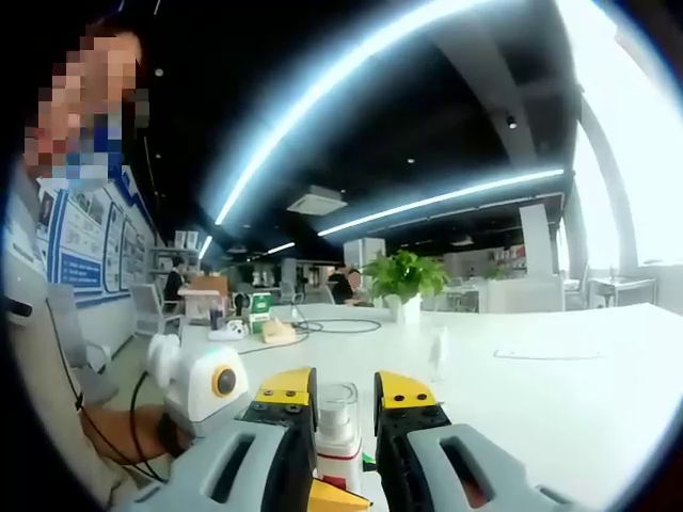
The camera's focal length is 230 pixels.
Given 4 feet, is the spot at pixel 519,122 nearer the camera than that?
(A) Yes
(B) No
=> B
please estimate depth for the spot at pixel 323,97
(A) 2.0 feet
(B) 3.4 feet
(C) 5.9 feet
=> C
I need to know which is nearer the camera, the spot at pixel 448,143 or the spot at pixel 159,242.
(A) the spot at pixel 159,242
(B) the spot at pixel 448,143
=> B
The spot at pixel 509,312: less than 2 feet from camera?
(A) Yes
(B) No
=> B
